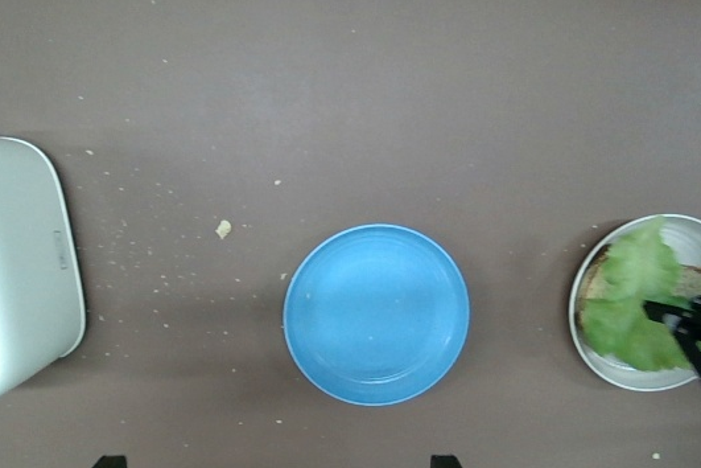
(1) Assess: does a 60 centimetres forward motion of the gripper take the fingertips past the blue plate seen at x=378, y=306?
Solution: Yep
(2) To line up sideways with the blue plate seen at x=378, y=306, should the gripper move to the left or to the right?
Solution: Right
